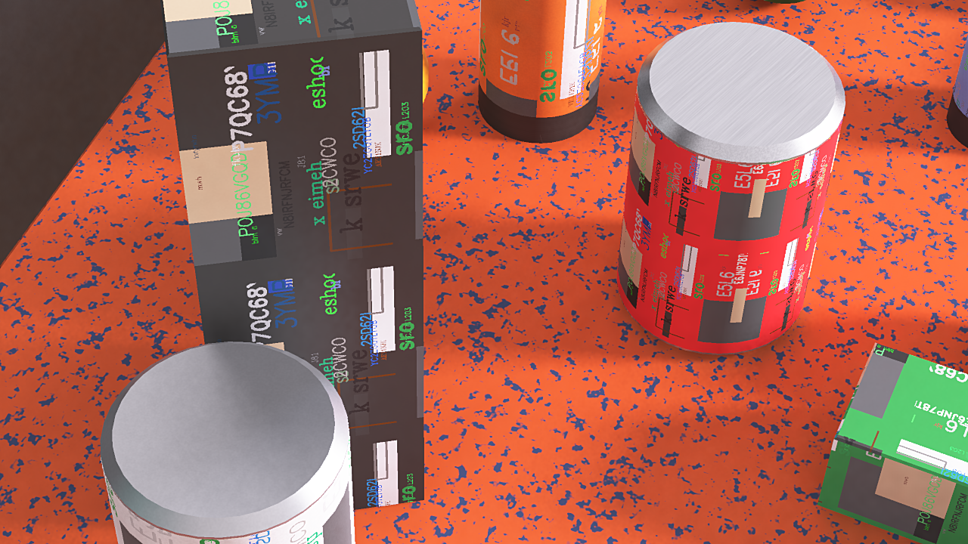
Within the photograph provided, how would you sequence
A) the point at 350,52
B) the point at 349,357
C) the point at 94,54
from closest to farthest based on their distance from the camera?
the point at 350,52
the point at 349,357
the point at 94,54

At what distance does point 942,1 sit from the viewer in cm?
89.1

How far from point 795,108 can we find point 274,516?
0.798 feet

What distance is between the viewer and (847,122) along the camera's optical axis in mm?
833

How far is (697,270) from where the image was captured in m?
0.705

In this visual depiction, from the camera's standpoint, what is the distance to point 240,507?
55.5 cm

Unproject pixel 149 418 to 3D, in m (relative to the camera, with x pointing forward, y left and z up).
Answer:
(0.577, 0.100, -0.044)

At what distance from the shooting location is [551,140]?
32.28 inches

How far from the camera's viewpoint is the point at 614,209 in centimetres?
79.5

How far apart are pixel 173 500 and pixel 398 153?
12.0 centimetres

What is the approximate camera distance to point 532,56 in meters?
0.785

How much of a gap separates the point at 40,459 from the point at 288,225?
0.595ft

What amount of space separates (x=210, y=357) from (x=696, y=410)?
211 mm

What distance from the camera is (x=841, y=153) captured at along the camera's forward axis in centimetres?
82.0

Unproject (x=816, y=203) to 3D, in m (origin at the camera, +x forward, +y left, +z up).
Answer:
(0.697, -0.120, 0.025)

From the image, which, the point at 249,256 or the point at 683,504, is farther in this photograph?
the point at 683,504

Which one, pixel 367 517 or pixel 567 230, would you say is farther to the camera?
pixel 567 230
